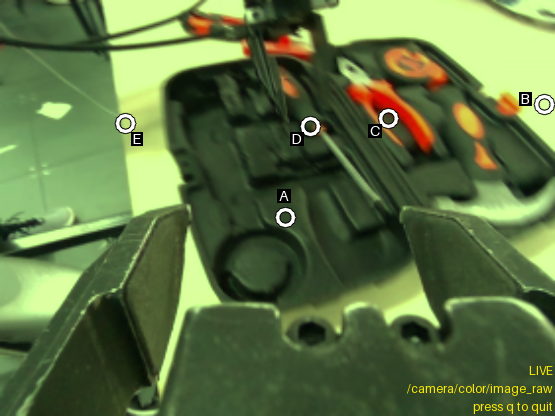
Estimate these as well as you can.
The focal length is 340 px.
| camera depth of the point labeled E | 34.2 centimeters. |
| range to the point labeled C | 30.1 centimeters. |
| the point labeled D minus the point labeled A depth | 5.7 centimeters. |
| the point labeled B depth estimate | 36.0 centimeters. |
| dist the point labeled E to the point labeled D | 18.9 centimeters. |
